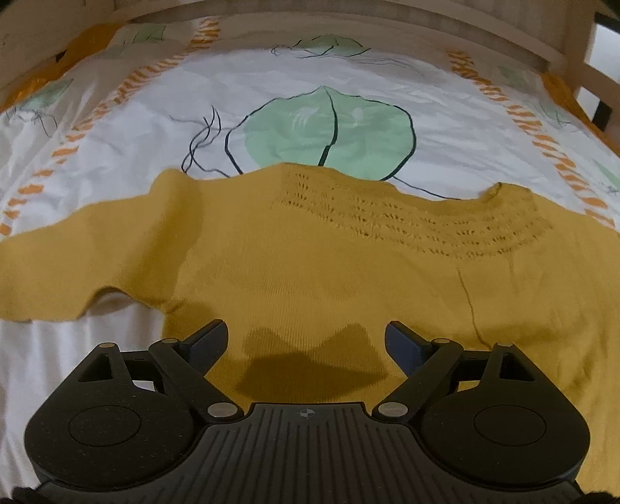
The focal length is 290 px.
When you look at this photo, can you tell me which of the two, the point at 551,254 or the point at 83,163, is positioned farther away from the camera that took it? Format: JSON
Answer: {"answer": "point at 83,163"}
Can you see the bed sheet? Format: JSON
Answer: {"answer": true}
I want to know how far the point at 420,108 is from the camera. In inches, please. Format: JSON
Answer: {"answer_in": 14.9}
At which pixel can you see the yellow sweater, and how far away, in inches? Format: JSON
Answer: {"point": [329, 271], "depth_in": 7.5}
